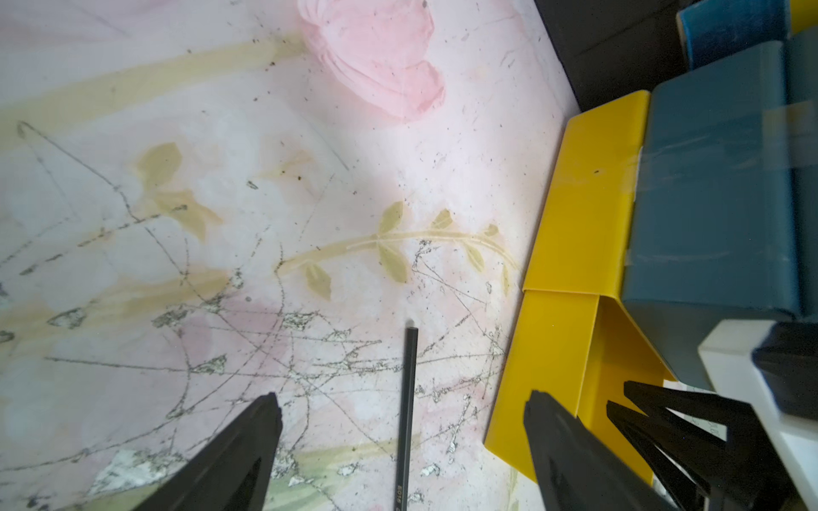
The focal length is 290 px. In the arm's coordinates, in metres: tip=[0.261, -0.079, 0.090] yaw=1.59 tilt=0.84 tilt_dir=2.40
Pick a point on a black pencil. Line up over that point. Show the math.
Black pencil: pixel (410, 355)
Where the gripper would land: (320, 362)
Offset right in the image ≈ 0.057 m
Offset up in the image ≈ -0.004 m
Image right, in the arm's axes = (cos(yaw), sin(yaw)) = (cos(1.59), sin(1.59)) = (-0.019, 1.000)
Image up, in the arm's axes = (-sin(yaw), cos(yaw)) = (-1.000, -0.019)
Move = offset right × image right + offset up × image up = 0.057 × (-0.019, 1.000) + (-0.004) × (-1.000, -0.019) = (0.003, 0.057) m
Goal = tip + move = (0.261, -0.079) + (0.003, 0.057) = (0.264, -0.022) m
Distance to move = √(0.003² + 0.057²) = 0.057 m
Already lined up (within 0.02 m)? 0.057 ≥ 0.02, so no
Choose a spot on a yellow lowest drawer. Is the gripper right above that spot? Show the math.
Yellow lowest drawer: pixel (580, 348)
Where the gripper would land: (320, 362)
Offset right in the image ≈ 0.166 m
Offset up in the image ≈ -0.005 m (measured in the arm's xy plane; from this camera angle, the point appears above the landing spot)
Image right, in the arm's axes = (cos(yaw), sin(yaw)) = (cos(1.59), sin(1.59)) = (-0.019, 1.000)
Image up, in the arm's axes = (-sin(yaw), cos(yaw)) = (-1.000, -0.019)
Move = offset right × image right + offset up × image up = 0.166 × (-0.019, 1.000) + (-0.005) × (-1.000, -0.019) = (0.002, 0.166) m
Goal = tip + move = (0.261, -0.079) + (0.002, 0.166) = (0.263, 0.087) m
Distance to move = √(0.002² + 0.166²) = 0.166 m
Lined up (within 0.02 m)? 0.166 ≥ 0.02, so no
